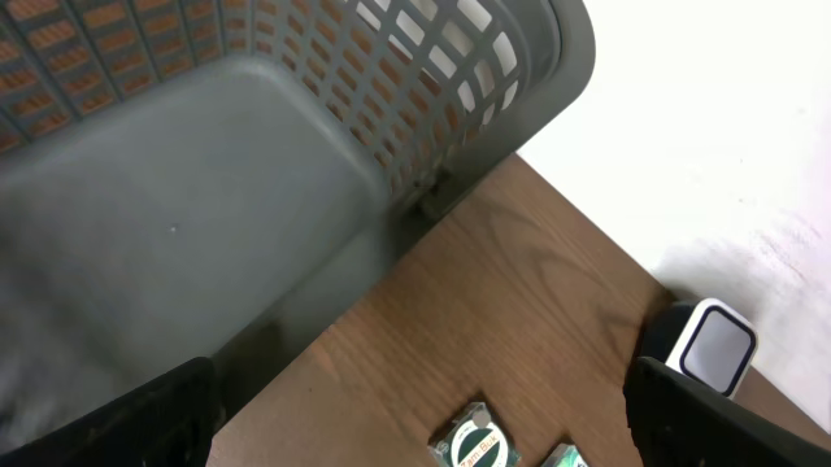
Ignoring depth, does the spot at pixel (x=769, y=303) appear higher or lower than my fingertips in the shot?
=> higher
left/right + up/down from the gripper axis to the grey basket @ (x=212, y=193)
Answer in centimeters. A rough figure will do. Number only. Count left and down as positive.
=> (18, 6)
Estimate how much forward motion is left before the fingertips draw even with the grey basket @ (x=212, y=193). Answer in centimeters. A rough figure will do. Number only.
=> 27
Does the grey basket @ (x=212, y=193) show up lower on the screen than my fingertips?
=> no
